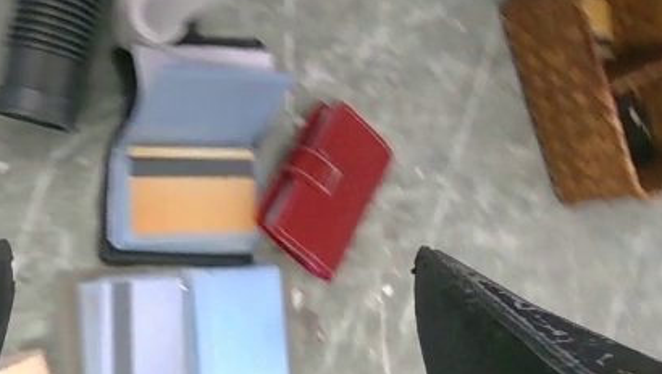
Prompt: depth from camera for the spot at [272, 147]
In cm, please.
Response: 48.6 cm.

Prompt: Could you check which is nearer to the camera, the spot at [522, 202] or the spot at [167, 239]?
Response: The spot at [167, 239].

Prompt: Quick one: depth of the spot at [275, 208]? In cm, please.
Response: 45.0 cm.

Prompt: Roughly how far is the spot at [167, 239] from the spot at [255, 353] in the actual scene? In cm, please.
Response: 9.7 cm.

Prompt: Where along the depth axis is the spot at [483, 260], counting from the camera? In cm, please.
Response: 58.4 cm.

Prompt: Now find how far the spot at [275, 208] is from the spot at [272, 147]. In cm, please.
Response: 5.5 cm.

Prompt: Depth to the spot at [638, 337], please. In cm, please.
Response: 67.8 cm.

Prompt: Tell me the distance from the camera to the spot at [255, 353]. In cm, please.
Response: 45.2 cm.

